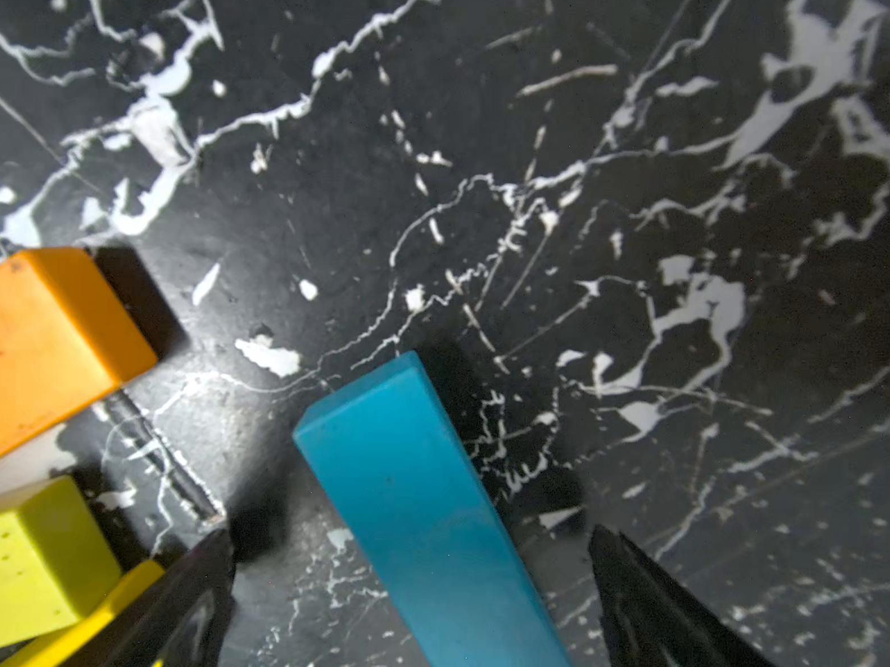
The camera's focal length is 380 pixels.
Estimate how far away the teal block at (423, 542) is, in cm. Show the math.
Physical span ~ 2.9 cm
Edge pixels: (373, 568), (494, 506)
Span in the image = sqrt((494 - 373)**2 + (568 - 506)**2) = 136 px
Depth = focal length * physical span / span in the image = 380 * 2.9 / 136 = 8.1 cm
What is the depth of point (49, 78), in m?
0.076
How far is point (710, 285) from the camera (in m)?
0.089
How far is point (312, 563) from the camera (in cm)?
9.8
